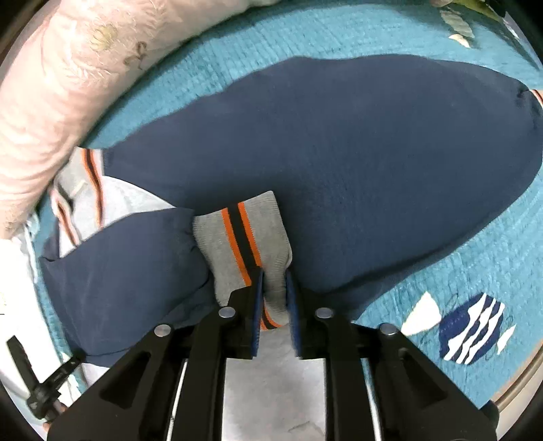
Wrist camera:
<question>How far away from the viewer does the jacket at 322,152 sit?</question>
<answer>13.1 cm</answer>
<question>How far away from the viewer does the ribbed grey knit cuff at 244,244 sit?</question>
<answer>12.7 cm</answer>
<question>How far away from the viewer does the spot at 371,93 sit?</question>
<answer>12.5 cm</answer>
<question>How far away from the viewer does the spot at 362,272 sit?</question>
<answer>12.1 cm</answer>
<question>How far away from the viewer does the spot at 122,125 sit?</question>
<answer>18.6 cm</answer>
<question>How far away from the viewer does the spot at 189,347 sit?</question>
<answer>6.3 cm</answer>
